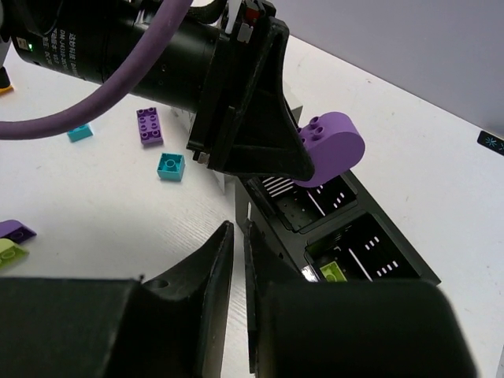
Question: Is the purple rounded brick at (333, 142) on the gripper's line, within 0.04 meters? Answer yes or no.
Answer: No

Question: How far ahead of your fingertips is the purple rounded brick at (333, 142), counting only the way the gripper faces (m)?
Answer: The remaining forward travel before the fingers are even with the purple rounded brick at (333, 142) is 0.10 meters.

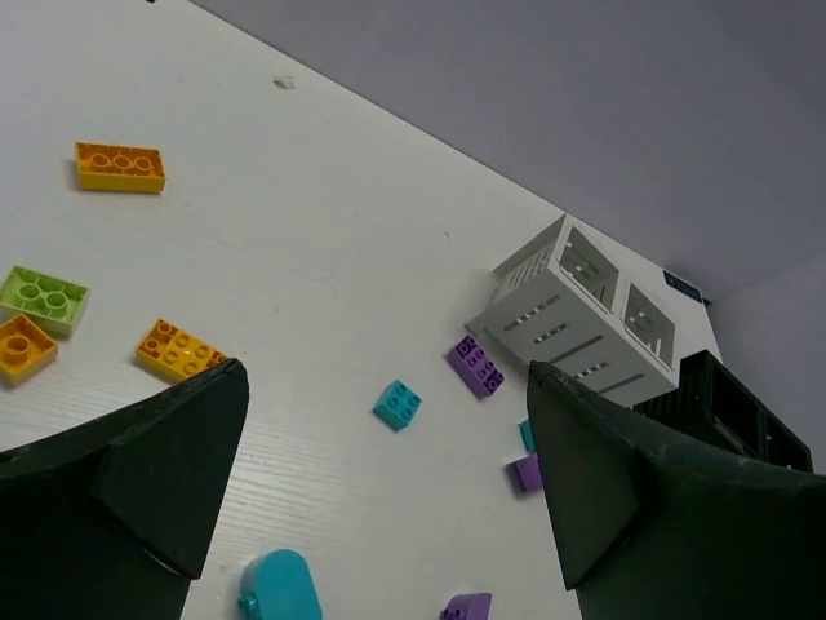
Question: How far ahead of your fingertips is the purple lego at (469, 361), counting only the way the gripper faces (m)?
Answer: The remaining forward travel before the fingers are even with the purple lego at (469, 361) is 0.22 meters.

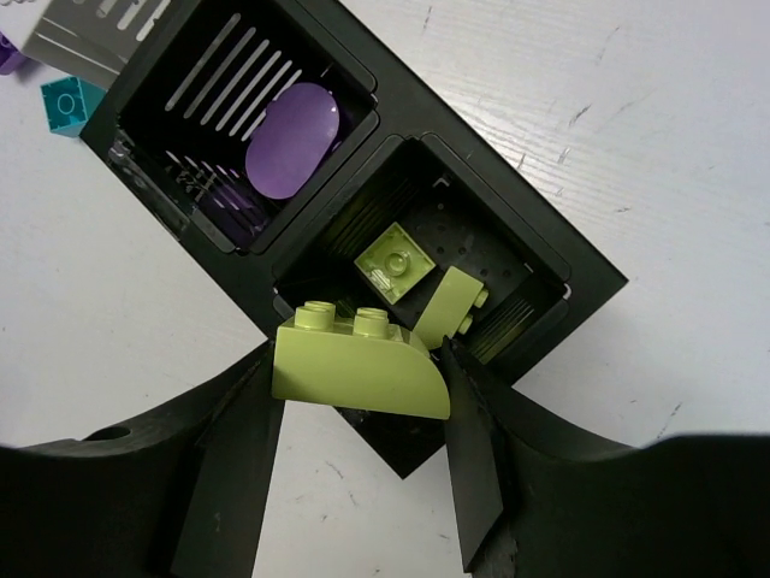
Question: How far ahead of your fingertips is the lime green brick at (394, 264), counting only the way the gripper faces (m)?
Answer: The remaining forward travel before the fingers are even with the lime green brick at (394, 264) is 0.09 meters.

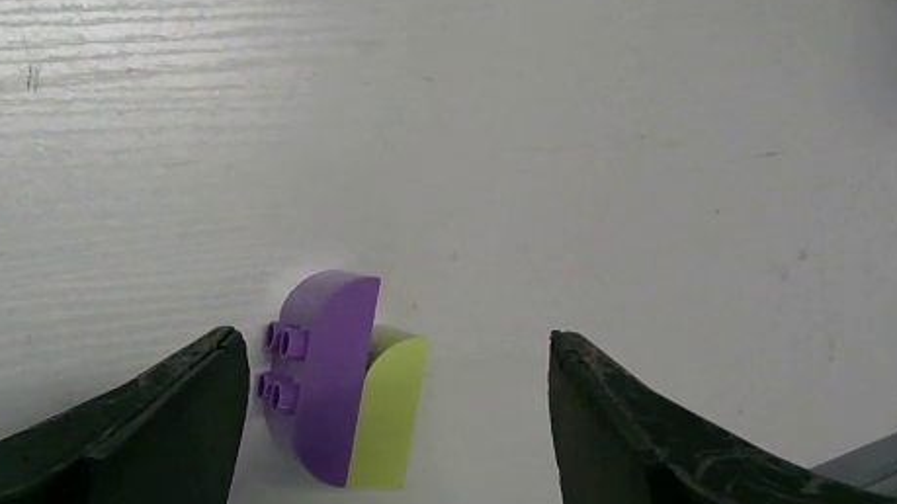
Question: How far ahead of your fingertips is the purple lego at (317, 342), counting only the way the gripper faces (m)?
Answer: The remaining forward travel before the fingers are even with the purple lego at (317, 342) is 0.04 meters.

